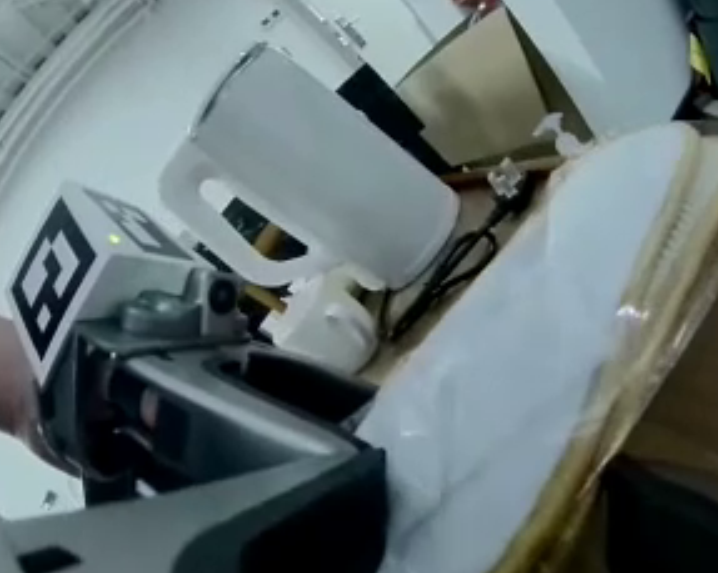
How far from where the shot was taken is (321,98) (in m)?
0.349

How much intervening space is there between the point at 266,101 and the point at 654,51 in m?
0.689

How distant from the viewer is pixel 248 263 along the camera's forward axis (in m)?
0.373

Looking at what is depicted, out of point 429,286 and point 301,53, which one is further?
point 301,53

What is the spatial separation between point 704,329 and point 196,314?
0.766 ft

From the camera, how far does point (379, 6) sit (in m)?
2.889

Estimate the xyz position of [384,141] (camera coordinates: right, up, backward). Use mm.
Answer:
(20, 146, -377)

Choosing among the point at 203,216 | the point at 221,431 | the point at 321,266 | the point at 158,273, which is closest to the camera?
the point at 221,431

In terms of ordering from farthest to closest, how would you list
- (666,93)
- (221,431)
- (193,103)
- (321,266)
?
(193,103), (666,93), (321,266), (221,431)

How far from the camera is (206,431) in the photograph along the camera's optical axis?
0.125 meters

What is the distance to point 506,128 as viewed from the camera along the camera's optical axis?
699mm

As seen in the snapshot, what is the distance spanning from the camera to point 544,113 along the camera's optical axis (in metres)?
0.588

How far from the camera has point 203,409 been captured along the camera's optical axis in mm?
126

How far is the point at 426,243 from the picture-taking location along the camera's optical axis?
0.387 meters

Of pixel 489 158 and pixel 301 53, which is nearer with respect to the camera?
pixel 489 158

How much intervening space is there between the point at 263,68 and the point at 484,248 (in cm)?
25.0

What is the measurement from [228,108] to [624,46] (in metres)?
0.624

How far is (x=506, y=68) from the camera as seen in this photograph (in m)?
0.601

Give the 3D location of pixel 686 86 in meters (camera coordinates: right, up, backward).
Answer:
(0.638, 0.434, -0.523)

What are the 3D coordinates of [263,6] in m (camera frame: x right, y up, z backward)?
(-0.905, 2.178, -2.764)

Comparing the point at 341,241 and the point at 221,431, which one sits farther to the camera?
the point at 341,241

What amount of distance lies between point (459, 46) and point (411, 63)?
109.41 inches

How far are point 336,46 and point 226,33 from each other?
34.42 inches
